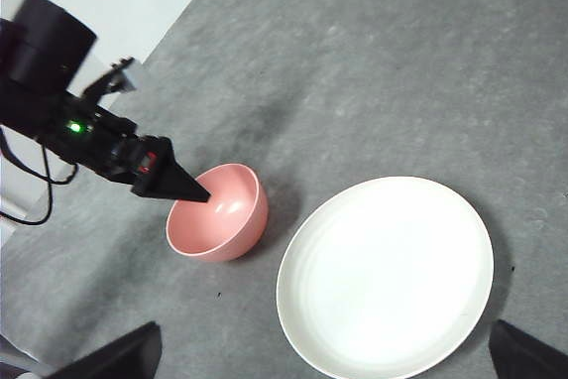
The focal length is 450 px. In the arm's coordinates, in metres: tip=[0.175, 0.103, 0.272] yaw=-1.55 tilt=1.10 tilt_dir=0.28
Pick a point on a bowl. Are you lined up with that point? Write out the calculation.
Bowl: pixel (223, 214)
Going straight down, the gripper lands: below the image
Offset right in the image ≈ -0.246 m
Offset up in the image ≈ 0.294 m
Image right, in the arm's axes = (cos(yaw), sin(yaw)) = (cos(-1.55), sin(-1.55)) = (0.021, -1.000)
Image up, in the arm's axes = (-sin(yaw), cos(yaw)) = (1.000, 0.021)
Move = offset right * image right + offset up * image up = -0.246 * (0.021, -1.000) + 0.294 * (1.000, 0.021) = (0.289, 0.252) m
Goal = tip + move = (0.175, 0.103) + (0.289, 0.252) = (0.464, 0.355) m
Distance to move = sqrt(0.289^2 + 0.252^2) = 0.383 m
Lined up (within 0.02 m)? 0.383 >= 0.02, so no
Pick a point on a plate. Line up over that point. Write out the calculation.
Plate: pixel (387, 279)
Going straight down, the gripper lands: below the image
Offset right in the image ≈ -0.056 m
Offset up in the image ≈ 0.164 m
Image right, in the arm's axes = (cos(yaw), sin(yaw)) = (cos(-1.55), sin(-1.55)) = (0.021, -1.000)
Image up, in the arm's axes = (-sin(yaw), cos(yaw)) = (1.000, 0.021)
Move = offset right * image right + offset up * image up = -0.056 * (0.021, -1.000) + 0.164 * (1.000, 0.021) = (0.163, 0.059) m
Goal = tip + move = (0.175, 0.103) + (0.163, 0.059) = (0.338, 0.162) m
Distance to move = sqrt(0.163^2 + 0.059^2) = 0.173 m
Lined up before the move (within 0.02 m)? 0.173 >= 0.02, so no
